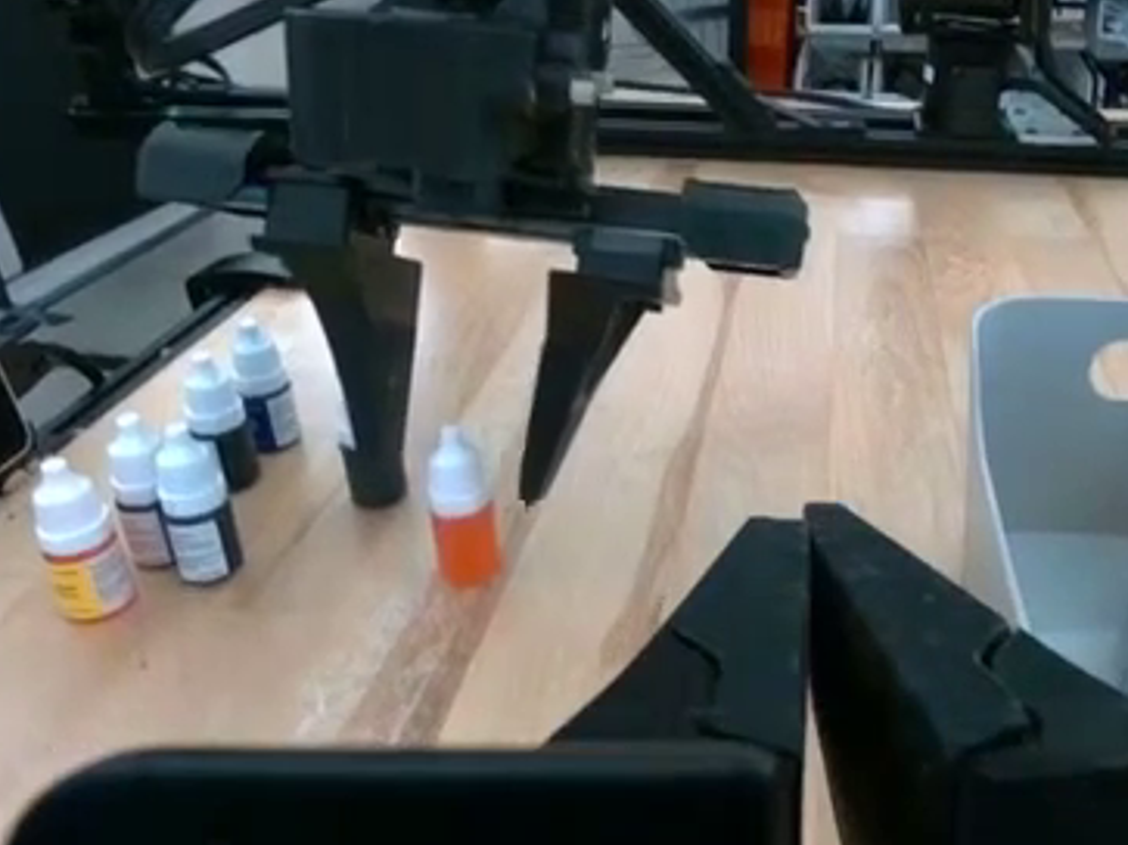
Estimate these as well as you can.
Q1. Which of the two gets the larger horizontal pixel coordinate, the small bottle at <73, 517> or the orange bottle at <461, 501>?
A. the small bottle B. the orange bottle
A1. B

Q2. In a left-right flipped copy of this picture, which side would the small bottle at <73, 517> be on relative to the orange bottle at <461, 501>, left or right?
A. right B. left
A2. A

